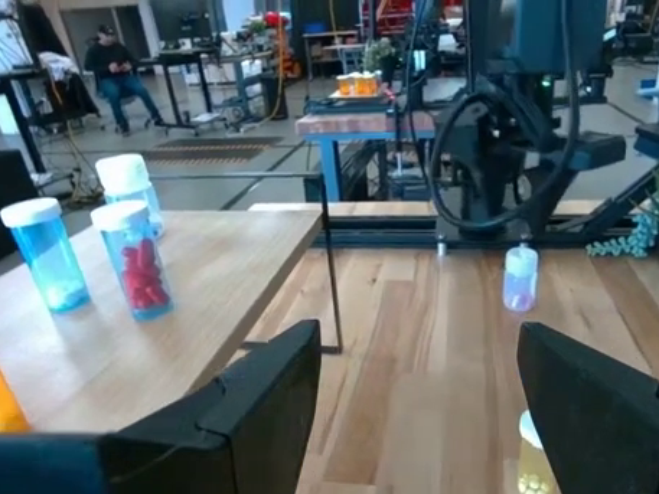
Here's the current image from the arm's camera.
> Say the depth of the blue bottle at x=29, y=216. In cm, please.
25.1 cm.
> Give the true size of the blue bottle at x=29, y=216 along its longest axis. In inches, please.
2.6 in.
